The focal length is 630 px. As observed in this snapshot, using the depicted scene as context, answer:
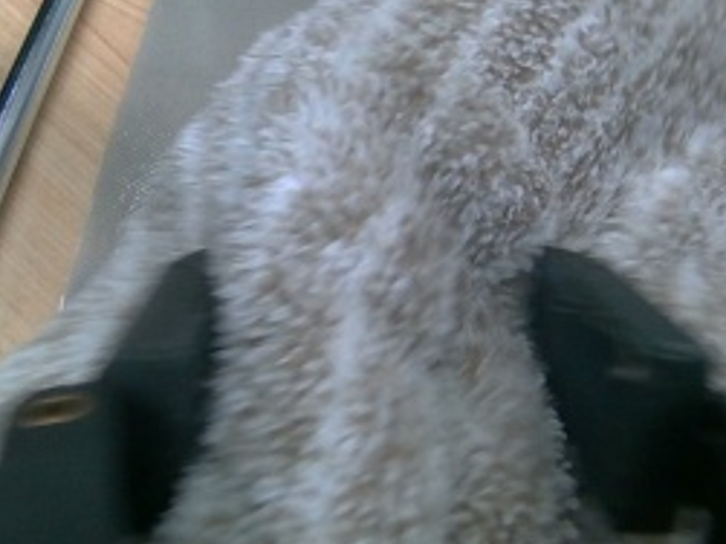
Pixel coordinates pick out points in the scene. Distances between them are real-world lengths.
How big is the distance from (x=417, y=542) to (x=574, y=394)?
0.089 ft

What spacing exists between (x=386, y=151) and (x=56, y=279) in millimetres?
84

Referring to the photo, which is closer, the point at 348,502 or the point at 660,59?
the point at 348,502

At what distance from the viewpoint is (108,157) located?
0.503 feet

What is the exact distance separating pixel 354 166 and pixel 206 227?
25mm

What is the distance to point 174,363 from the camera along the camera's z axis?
0.230 feet

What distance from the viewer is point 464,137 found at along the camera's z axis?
0.094m

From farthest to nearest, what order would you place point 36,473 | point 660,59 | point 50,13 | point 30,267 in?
point 50,13 > point 30,267 > point 660,59 > point 36,473

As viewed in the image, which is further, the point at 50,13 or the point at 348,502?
the point at 50,13

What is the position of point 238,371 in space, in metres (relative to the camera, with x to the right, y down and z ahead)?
(-0.016, 0.012, 0.078)

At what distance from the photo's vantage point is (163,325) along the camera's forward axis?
3.04 inches

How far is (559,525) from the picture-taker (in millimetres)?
79

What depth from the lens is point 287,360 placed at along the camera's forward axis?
3.06 inches

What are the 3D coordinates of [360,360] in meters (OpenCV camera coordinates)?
(0.000, 0.011, 0.077)

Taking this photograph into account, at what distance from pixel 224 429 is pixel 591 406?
44 millimetres

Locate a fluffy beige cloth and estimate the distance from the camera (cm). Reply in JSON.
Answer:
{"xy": [441, 276], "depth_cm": 8.6}

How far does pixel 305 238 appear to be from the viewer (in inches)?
3.33

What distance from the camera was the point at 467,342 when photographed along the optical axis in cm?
8.6
